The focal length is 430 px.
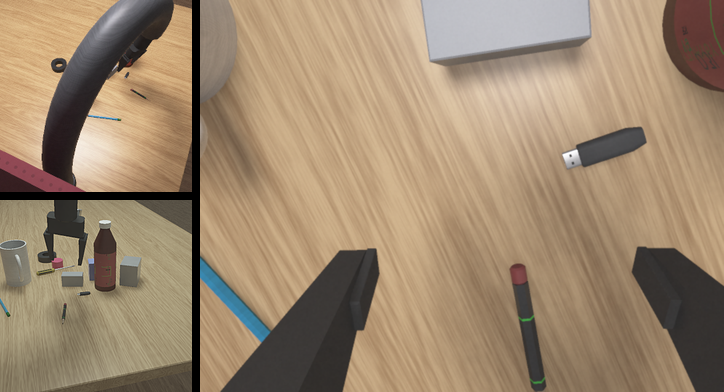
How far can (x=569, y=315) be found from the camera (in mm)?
215

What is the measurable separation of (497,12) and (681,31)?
0.068 meters

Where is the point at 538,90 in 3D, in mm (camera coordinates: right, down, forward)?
(34, -48, 191)

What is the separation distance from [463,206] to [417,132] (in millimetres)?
42

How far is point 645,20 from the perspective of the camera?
17.8cm

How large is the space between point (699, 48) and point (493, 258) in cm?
12.5

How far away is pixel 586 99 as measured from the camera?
7.45 inches

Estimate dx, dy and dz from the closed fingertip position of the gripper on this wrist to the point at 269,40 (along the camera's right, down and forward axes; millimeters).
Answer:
(-102, -90, 98)

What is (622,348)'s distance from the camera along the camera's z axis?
8.48 inches

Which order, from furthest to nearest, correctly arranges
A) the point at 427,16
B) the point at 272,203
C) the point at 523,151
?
the point at 272,203
the point at 523,151
the point at 427,16

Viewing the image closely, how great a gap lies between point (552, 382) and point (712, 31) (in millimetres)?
178

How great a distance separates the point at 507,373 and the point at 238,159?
0.592 ft

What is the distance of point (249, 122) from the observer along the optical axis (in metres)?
0.215

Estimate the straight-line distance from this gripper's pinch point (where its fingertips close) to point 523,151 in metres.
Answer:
0.102

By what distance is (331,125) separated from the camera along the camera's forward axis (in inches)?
8.22

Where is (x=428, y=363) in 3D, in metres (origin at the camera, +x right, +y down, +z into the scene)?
(-0.018, 0.092, 0.234)

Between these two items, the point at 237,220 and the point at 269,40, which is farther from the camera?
the point at 237,220

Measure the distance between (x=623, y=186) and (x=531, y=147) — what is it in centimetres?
4.6

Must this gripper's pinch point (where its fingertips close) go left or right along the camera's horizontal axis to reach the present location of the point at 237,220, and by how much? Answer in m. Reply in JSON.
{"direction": "left", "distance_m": 0.131}

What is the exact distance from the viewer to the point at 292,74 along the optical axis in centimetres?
20.6

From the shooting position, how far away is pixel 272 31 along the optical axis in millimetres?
202

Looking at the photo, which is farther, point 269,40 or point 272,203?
point 272,203

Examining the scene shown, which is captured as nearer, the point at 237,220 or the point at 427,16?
the point at 427,16

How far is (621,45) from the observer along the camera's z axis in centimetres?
18.2

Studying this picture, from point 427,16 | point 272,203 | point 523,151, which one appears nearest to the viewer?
point 427,16

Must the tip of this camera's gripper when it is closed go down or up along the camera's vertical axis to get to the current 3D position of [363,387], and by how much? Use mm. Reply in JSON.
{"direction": "down", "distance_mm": 94}

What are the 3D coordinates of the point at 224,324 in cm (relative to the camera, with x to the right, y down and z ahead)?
(-13.8, 7.5, 24.7)
